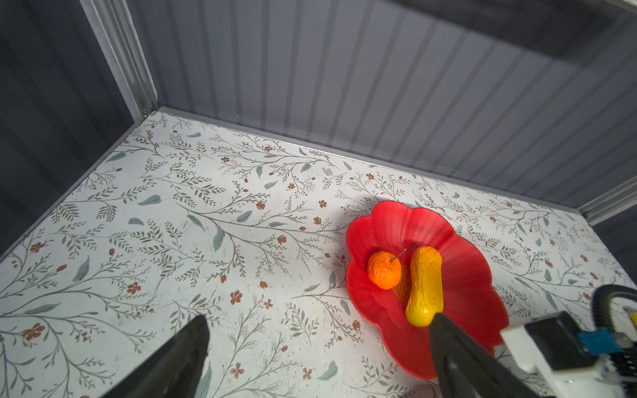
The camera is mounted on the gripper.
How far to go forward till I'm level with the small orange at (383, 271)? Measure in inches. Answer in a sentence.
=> In the pointing direction, the distance still to close between the jaws and the small orange at (383, 271) is 7.3 inches.
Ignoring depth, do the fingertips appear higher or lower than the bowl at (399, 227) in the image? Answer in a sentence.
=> The fingertips are lower in the image.
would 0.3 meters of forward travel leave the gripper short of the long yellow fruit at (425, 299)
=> No
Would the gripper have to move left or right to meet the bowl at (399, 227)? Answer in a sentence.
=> With the gripper as reference, the bowl at (399, 227) sits to the right.
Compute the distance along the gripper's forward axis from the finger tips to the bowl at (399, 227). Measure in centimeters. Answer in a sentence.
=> The approach-axis offset between the TCP and the bowl at (399, 227) is 28.1 centimeters.
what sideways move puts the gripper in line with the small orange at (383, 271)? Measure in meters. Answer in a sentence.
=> The lateral move that lines the hand up with the small orange at (383, 271) is 0.097 meters to the right.
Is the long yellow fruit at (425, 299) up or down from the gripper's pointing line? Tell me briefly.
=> You'd move down.
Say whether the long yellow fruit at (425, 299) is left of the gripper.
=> No
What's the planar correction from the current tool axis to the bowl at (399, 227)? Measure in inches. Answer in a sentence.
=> Move the gripper 5.9 inches to the right and 5.6 inches down.
